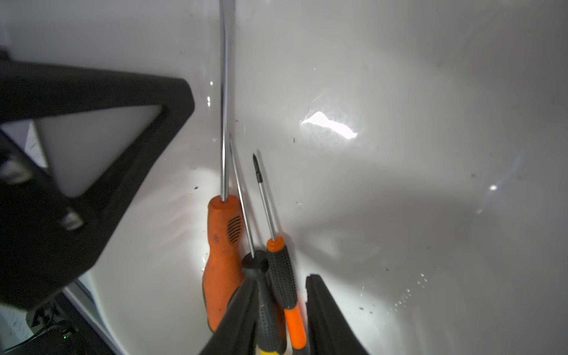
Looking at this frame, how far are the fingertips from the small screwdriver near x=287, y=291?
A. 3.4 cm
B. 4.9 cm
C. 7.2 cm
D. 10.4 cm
A
